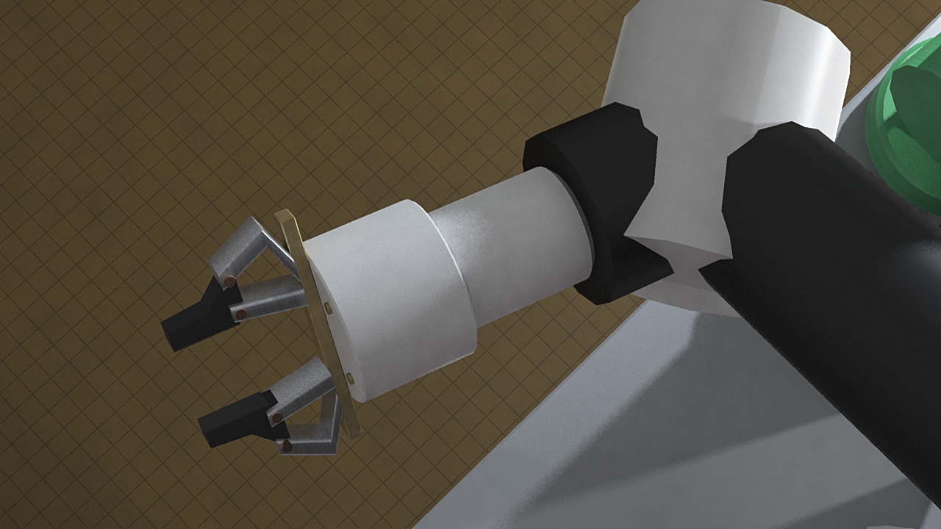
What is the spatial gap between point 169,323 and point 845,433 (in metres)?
0.514

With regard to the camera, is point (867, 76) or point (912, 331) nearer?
point (912, 331)

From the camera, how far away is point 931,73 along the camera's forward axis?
0.885 m

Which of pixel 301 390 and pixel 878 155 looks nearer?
pixel 301 390

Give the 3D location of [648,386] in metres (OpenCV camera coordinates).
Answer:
(0.110, 0.076, 0.979)

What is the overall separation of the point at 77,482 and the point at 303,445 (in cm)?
122.6

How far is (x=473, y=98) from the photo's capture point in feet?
6.254

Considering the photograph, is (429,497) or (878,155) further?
(429,497)

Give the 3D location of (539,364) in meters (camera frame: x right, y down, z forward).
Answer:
(0.080, 0.115, 1.825)

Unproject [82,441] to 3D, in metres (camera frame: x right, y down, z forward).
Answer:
(-0.443, 0.203, 1.803)

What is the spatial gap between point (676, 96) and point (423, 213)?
114 mm

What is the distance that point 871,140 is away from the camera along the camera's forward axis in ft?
3.289

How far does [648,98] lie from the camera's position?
2.111 feet

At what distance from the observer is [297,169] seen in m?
1.884

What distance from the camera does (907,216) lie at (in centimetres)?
59.3

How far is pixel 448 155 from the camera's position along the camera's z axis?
1.888 m

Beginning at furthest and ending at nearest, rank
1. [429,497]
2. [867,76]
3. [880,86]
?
[867,76] > [429,497] > [880,86]

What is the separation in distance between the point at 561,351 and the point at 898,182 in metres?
0.867

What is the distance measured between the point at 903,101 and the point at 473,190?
3.198 ft

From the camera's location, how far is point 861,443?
0.970 m

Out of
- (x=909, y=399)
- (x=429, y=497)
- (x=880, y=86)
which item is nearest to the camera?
(x=909, y=399)

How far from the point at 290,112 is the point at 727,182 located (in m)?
1.327

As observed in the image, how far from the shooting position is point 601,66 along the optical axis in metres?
1.916
